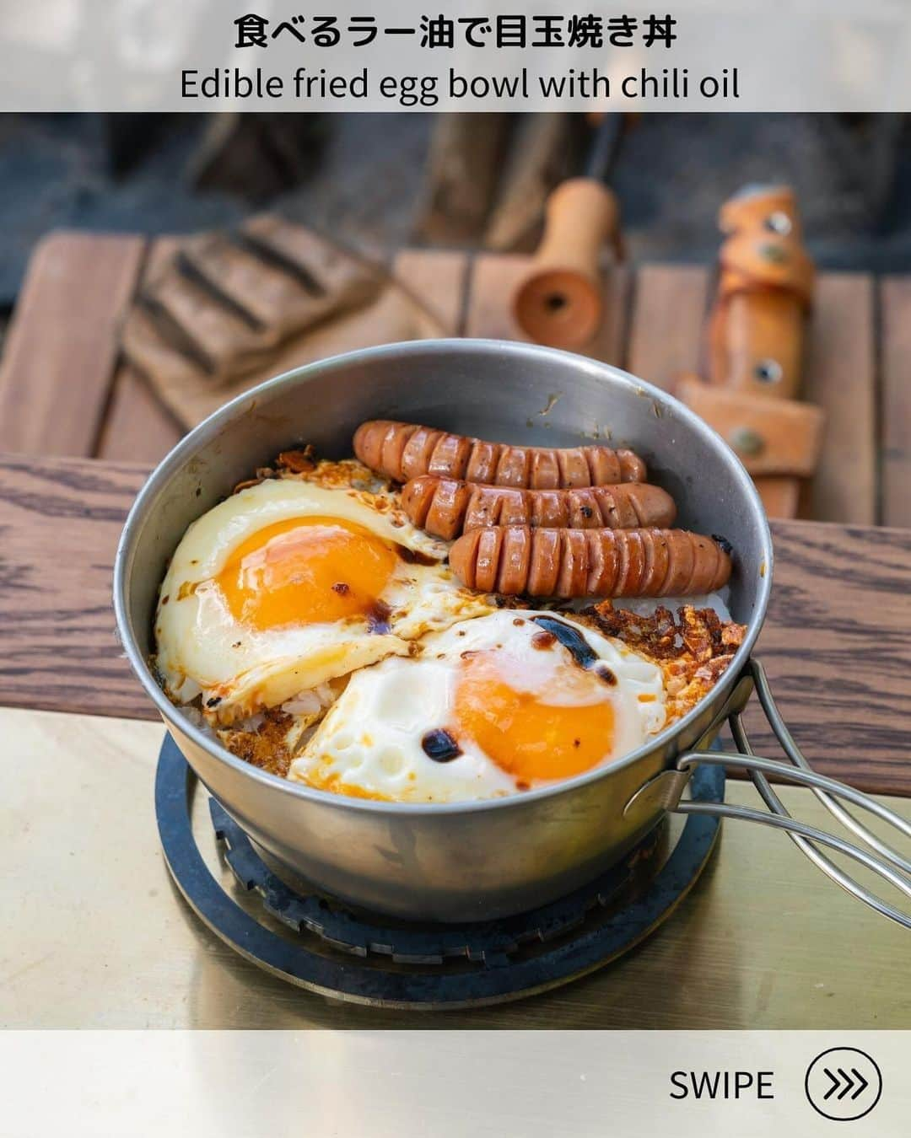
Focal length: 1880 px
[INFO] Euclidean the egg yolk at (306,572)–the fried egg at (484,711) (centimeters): 5.1
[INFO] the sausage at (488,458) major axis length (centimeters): 6.4
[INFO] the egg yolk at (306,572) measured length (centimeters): 3.8
